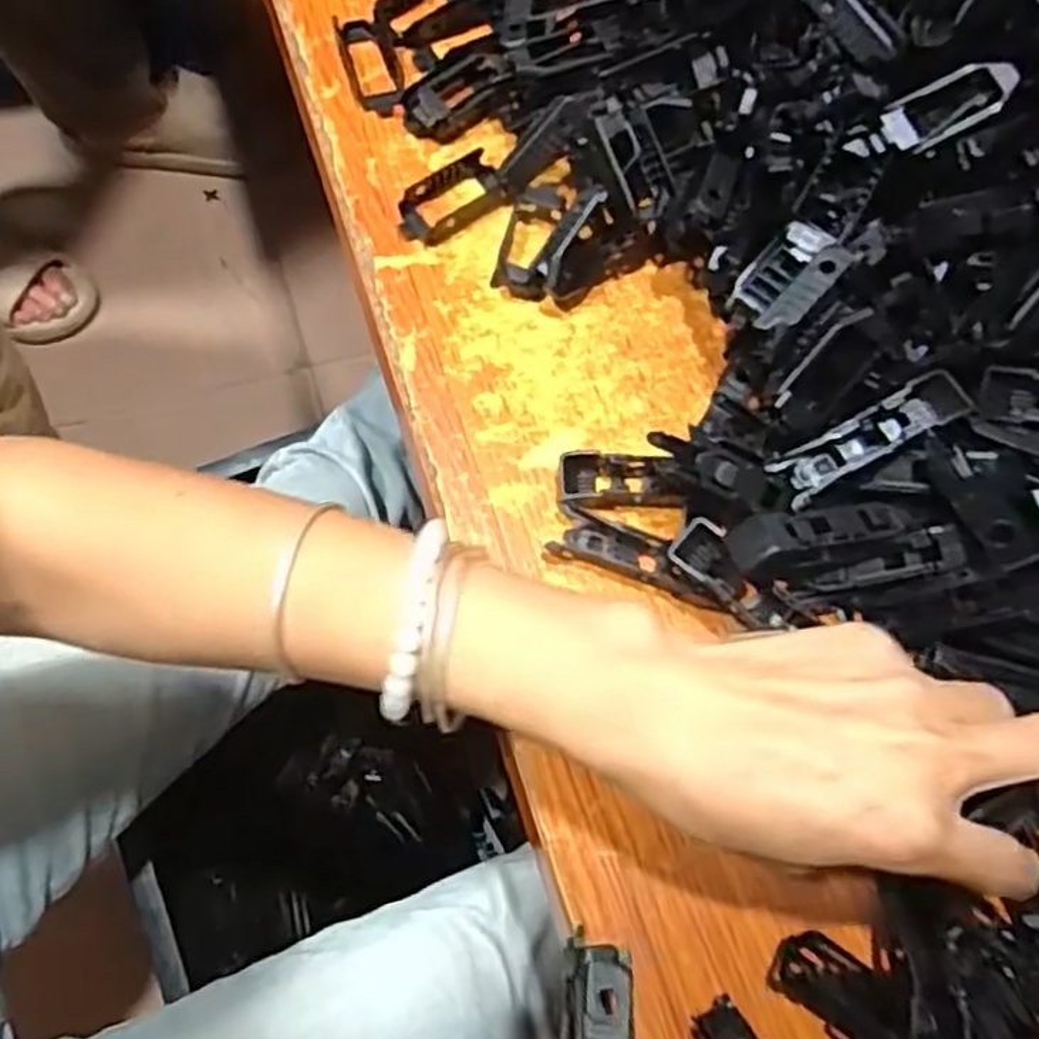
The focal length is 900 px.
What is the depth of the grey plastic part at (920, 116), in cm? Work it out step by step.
Opposite edges: (849, 153), (1016, 68)
Physical size ≈ 6.7 cm
Size in pixels = √((1016 − 849)² + (153 − 68)²) = 187 px
Depth = focal length × physical size ÷ size in pixels = 900 × 6.7 ÷ 187 = 32.2 cm
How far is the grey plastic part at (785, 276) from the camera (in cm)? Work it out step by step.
Opposite edges: (833, 236), (751, 326)
Physical size ≈ 4.5 cm
Size in pixels = √((833 − 751)² + (326 − 236)²) = 122 px
Depth = focal length × physical size ÷ size in pixels = 900 × 4.5 ÷ 122 = 33.2 cm
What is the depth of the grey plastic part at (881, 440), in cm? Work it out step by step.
Opposite edges: (786, 485), (960, 386)
Physical size ≈ 7.1 cm
Size in pixels = √((960 − 786)² + (485 − 386)²) = 200 px
Depth = focal length × physical size ÷ size in pixels = 900 × 7.1 ÷ 200 = 31.9 cm
